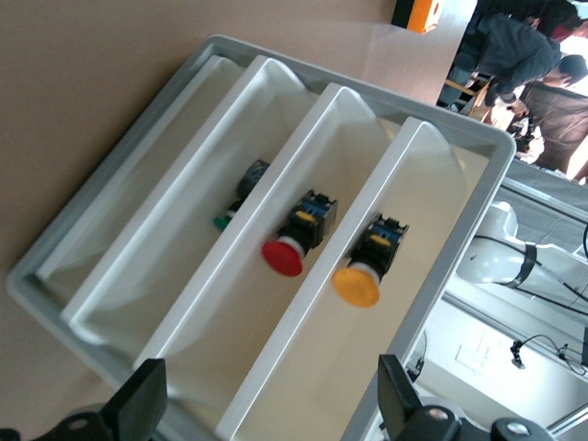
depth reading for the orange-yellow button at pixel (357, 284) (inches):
10.9
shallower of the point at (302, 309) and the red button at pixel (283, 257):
point at (302, 309)
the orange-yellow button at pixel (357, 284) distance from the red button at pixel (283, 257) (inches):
2.4
